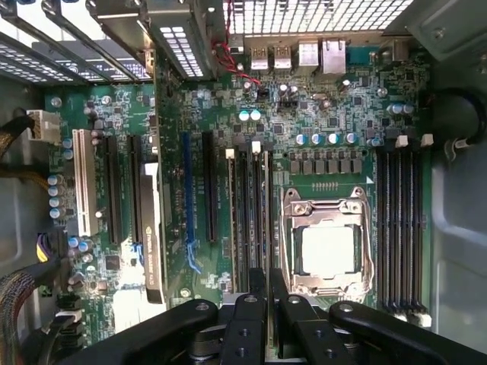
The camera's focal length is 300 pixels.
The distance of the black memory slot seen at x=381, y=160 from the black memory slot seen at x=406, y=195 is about 36mm.
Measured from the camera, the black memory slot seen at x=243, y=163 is 242mm away.
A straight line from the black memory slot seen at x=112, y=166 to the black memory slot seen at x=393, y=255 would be 245mm long.
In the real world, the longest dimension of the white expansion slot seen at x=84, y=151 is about 84mm.
